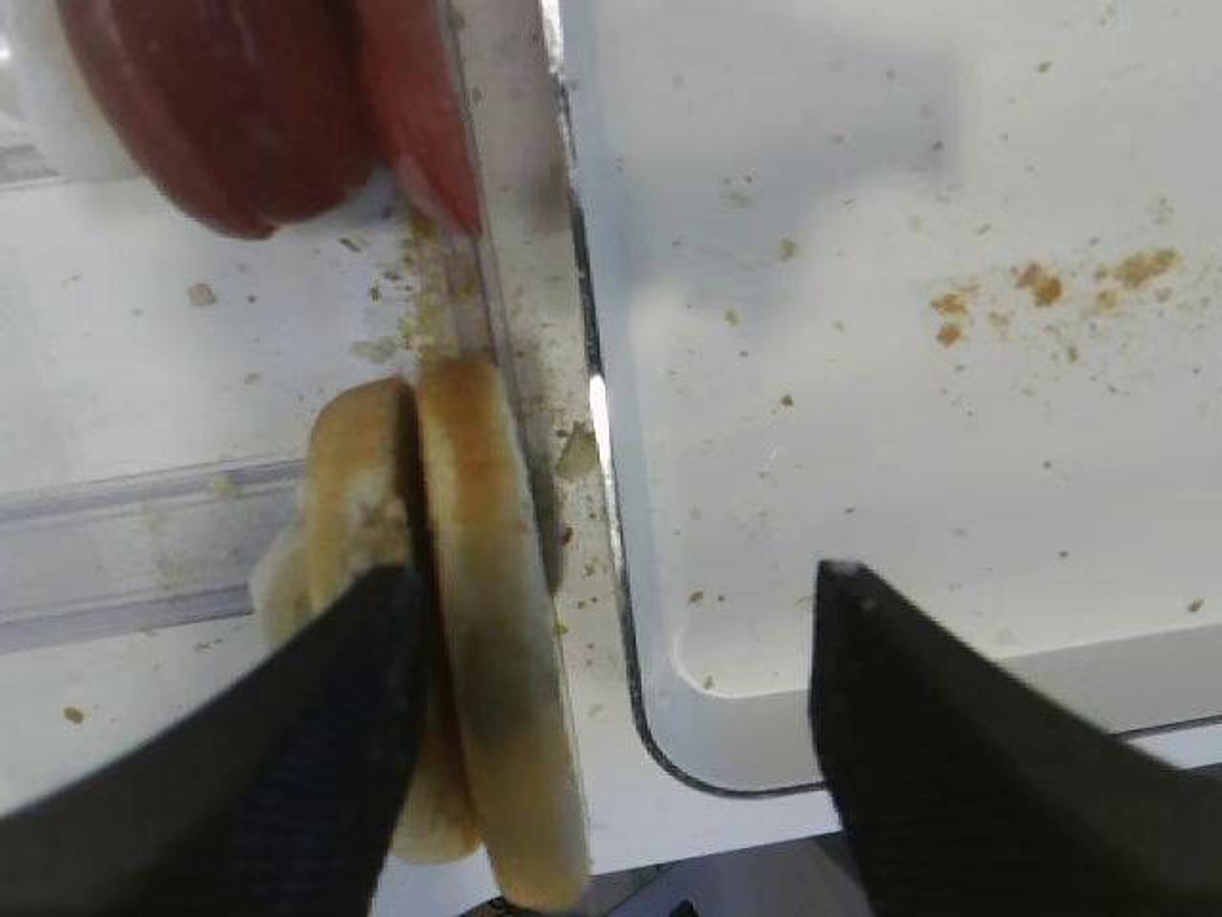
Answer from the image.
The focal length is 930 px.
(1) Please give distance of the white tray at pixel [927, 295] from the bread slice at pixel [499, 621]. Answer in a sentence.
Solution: distance from the white tray at pixel [927, 295] to the bread slice at pixel [499, 621] is roughly 13.3 cm
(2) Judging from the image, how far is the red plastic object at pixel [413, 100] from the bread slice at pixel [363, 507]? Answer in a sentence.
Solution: From the red plastic object at pixel [413, 100] to the bread slice at pixel [363, 507] it is 5.9 cm.
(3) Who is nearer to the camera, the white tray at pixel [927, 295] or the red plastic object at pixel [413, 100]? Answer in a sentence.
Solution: Comparing the white tray at pixel [927, 295] with the red plastic object at pixel [413, 100], the nearer to the camera is the red plastic object.
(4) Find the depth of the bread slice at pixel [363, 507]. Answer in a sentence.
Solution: The bread slice at pixel [363, 507] sits 13.8 cm from the camera.
